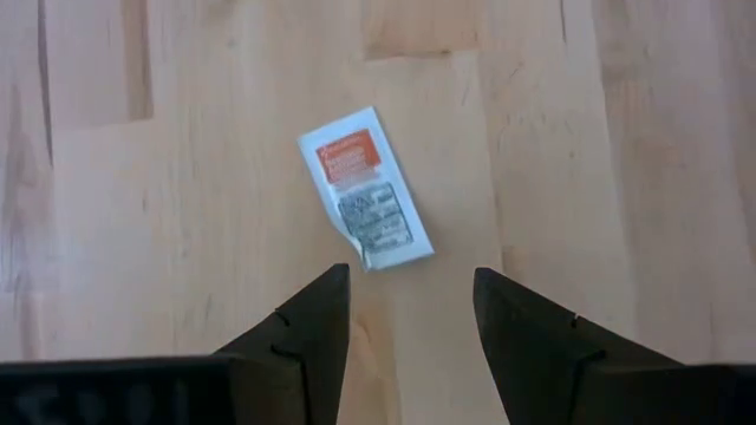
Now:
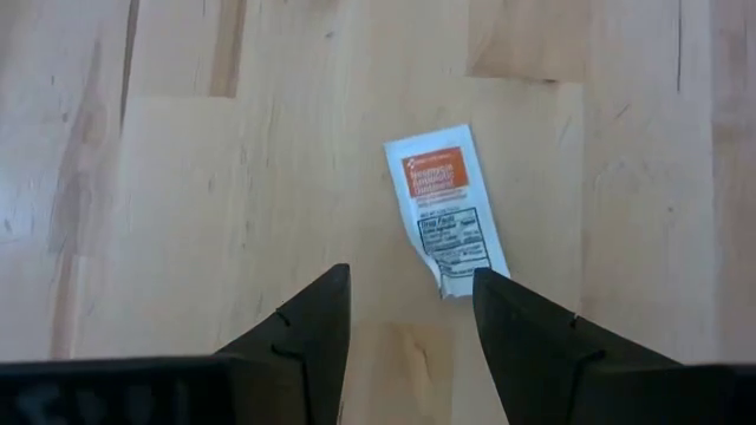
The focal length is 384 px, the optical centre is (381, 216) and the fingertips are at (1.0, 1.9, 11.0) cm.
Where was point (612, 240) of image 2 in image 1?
[522, 193]
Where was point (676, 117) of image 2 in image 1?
[566, 66]
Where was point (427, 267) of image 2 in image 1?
[351, 245]
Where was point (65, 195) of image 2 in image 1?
[11, 235]
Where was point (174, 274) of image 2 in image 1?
[124, 291]
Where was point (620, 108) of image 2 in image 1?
[513, 67]
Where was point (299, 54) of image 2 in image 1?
[206, 67]
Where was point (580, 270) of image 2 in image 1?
[496, 226]
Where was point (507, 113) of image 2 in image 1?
[407, 90]
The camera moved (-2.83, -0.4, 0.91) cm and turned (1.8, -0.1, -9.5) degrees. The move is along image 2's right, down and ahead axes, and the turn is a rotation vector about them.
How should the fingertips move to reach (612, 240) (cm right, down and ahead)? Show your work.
Match in image 1: (522, 193)
Lens distortion: small
Corrected for the turn = (522, 193) rotated by (-1.8, 0.1, 9.5) degrees = (524, 229)
Parallax in x = 524 − 612 = -88 px
Pixels from centre = 524 − 381 = 143 px
Depth = (focal length × move right − pixels from centre × move ahead) / parallax = (384 × (-2.83) − 143 × 0.91) / (-88) = (-1086.72 − 130.13) / (-88) = -1216.85 / (-88) = 13.8 cm
Right of the camera = (x − centre x) × depth / focal length = (612 − 381) × 13.8 / 384 = 8.3 cm
Down from the camera = (y − centre y) × depth / focal length = (240 − 216) × 13.8 / 384 = 0.9 cm
From the fingertips = (right, down, depth) − fingertips = (8.3, 0.9, 13.8) − (1.0, 1.9, 11.0) = (7.3, -1.0, 2.8) cm
Between the fingers? no
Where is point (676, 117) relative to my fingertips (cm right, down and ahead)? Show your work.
Match in image 1: (566, 66)
Lens distortion: small
Corrected for the turn = (566, 66) rotated by (-1.8, 0.1, 9.5) degrees = (586, 112)
Parallax in x = 586 − 676 = -90 px
Pixels from centre = 586 − 381 = 205 px
Depth = (focal length × move right − pixels from centre × move ahead) / parallax = (384 × (-2.83) − 205 × 0.91) / (-90) = (-1086.72 − 186.55) / (-90) = -1273.27 / (-90) = 14.1 cm
Right of the camera ≈ 11.0 cm
Down from the camera ≈ -3.7 cm
From the fingertips = (right, down, depth) − fingertips = (11.0, -3.7, 14.1) − (1.0, 1.9, 11.0) = (10.0, -5.6, 3.1) cm
Between the fingers? no
